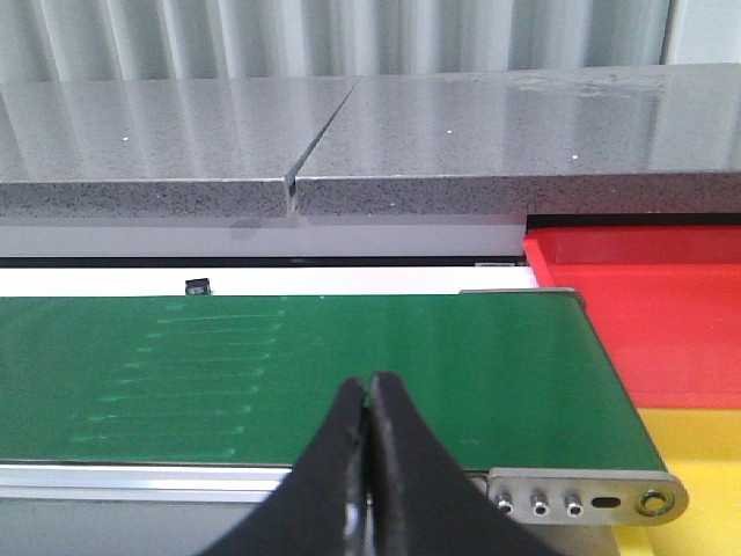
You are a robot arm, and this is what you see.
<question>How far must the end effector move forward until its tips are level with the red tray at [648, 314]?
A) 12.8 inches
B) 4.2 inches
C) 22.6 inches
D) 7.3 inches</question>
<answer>A</answer>
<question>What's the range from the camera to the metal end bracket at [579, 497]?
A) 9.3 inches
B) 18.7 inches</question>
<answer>A</answer>
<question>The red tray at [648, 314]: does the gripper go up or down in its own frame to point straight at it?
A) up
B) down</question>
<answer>B</answer>
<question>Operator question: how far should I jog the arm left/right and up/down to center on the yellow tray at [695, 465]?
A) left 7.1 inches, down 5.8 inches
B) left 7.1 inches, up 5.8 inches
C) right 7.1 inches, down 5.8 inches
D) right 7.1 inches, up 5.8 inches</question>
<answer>C</answer>
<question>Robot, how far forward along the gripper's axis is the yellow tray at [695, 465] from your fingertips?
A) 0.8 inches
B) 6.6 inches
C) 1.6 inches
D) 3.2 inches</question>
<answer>B</answer>
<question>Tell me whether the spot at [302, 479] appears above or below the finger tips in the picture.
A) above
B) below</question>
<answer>B</answer>
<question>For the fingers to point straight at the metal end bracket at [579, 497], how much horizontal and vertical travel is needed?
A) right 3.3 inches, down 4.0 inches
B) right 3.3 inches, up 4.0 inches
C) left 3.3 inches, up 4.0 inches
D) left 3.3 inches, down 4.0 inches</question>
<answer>A</answer>
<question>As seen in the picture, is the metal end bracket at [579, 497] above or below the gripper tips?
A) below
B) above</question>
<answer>A</answer>
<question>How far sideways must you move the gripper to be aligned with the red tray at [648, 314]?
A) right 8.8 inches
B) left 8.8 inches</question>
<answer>A</answer>
